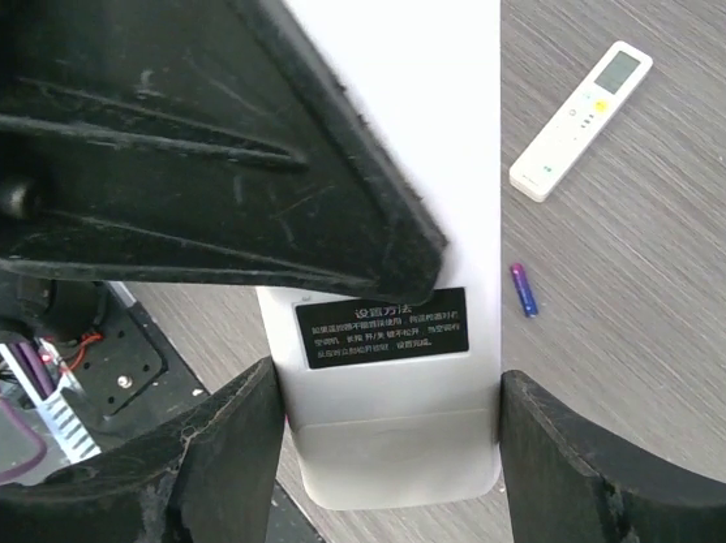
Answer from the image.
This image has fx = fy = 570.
From the image, the width of the white remote control at pixel (597, 98) is estimated at 4 centimeters.
Taking its longest dimension, the white remote control at pixel (597, 98) measures about 15 centimeters.
Straight-line distance, the purple-blue battery at pixel (516, 267) to the white remote control at pixel (597, 98): 15 centimeters.
